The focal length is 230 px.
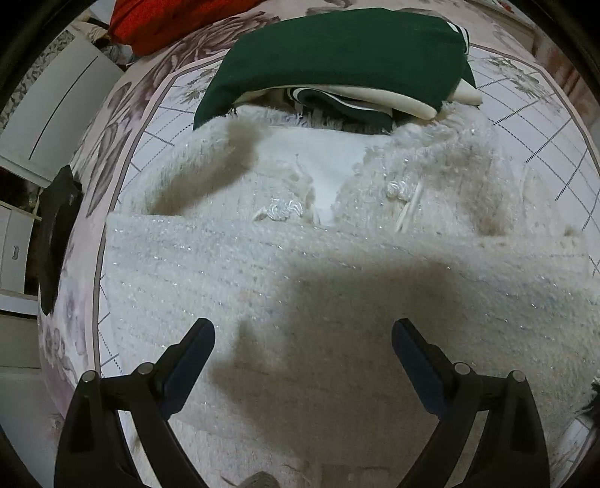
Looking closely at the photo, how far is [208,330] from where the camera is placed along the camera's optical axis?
0.324ft

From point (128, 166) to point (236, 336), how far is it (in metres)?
0.338

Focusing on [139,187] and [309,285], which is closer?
[309,285]

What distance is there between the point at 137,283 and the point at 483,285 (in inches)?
9.10

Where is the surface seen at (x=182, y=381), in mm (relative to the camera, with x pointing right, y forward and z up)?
(-46, 67, -47)

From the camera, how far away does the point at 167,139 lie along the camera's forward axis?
0.246 meters

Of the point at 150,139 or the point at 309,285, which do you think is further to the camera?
the point at 150,139

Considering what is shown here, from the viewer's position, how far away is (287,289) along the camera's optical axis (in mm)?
119

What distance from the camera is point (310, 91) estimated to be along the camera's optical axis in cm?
14.1

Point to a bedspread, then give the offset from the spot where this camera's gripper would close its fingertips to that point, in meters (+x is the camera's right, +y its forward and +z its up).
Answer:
(127, 157), offset (-0.299, 0.139, 0.202)

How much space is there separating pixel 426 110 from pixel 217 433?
0.895 feet

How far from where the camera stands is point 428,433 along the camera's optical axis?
0.090 meters

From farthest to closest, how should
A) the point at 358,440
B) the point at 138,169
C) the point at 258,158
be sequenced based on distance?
the point at 138,169
the point at 258,158
the point at 358,440

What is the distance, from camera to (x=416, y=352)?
0.079 meters

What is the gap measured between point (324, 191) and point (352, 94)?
0.081 m

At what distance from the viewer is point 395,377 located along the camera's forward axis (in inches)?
4.05

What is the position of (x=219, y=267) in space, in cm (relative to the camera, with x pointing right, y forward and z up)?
(-4.9, 12.6, -0.6)

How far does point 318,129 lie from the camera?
0.167 m
